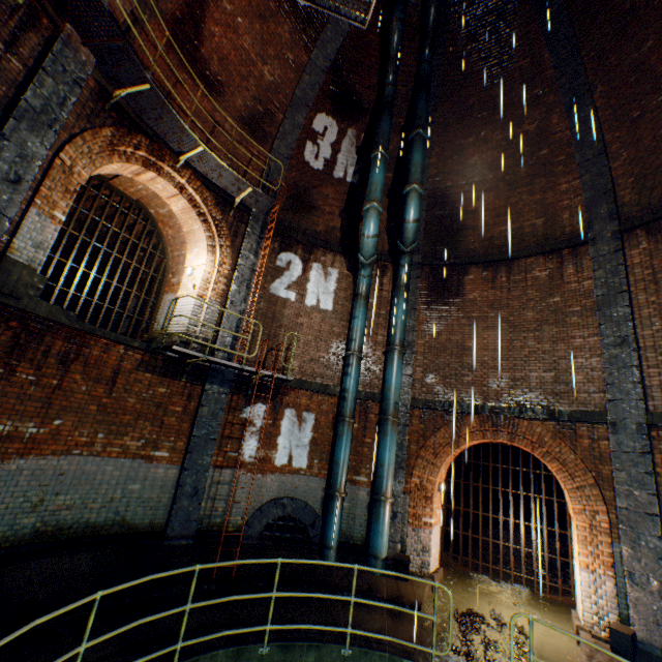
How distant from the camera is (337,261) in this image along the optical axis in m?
11.8

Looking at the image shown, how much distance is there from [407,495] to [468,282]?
6.99m

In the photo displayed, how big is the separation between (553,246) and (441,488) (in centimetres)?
793

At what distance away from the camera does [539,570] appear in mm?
12312

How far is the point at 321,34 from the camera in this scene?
10508 millimetres

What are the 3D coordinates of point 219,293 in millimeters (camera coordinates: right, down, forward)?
(-3176, -1078, 9453)

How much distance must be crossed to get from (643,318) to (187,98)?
12934mm

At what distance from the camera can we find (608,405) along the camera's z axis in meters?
7.79

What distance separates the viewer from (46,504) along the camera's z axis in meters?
6.29

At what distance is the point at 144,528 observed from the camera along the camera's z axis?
299 inches

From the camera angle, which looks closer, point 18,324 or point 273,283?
point 18,324

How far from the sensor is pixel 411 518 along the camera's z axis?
9.18 metres

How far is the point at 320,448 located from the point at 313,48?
1266 centimetres

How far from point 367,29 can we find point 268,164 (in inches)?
215

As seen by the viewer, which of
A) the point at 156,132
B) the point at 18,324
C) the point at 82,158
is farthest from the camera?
the point at 156,132

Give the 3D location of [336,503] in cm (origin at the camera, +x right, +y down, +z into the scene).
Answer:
(15, 469, 902)

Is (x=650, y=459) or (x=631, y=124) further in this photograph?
(x=631, y=124)

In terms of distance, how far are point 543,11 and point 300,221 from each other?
362 inches

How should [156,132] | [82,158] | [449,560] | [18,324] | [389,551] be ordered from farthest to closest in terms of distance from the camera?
[449,560] > [389,551] > [156,132] > [82,158] > [18,324]

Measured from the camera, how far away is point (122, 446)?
7430 mm

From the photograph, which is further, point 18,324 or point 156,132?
point 156,132

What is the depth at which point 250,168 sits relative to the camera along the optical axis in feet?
35.2

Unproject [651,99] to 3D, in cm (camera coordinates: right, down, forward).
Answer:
(829, -599, 857)
